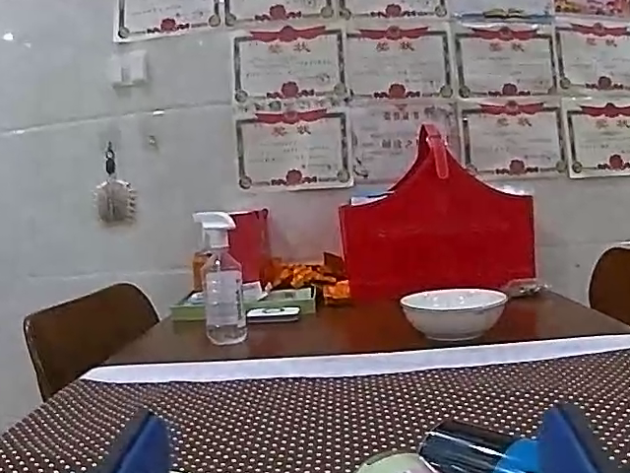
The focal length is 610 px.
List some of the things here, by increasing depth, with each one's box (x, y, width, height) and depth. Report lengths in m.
- white bowl: [401, 289, 107, 53]; 0.898 m
- brown chair: [24, 283, 134, 117]; 0.929 m
- clear spray bottle: [194, 212, 53, 133]; 0.995 m
- red bag: [339, 124, 197, 178]; 1.268 m

